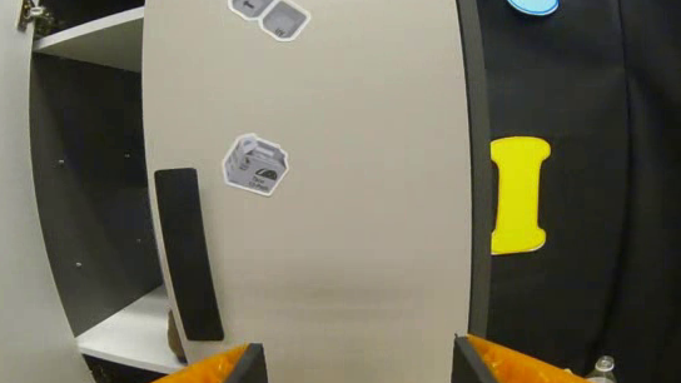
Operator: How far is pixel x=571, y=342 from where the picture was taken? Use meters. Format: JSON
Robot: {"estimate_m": 0.994}
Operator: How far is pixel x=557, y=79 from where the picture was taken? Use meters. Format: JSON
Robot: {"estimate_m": 0.897}
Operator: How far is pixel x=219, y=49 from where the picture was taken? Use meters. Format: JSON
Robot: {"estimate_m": 0.298}
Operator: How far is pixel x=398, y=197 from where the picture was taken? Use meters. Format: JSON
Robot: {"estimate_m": 0.316}
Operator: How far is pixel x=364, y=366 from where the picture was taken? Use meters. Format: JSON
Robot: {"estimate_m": 0.343}
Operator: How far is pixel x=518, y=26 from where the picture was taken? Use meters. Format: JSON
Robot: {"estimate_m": 0.885}
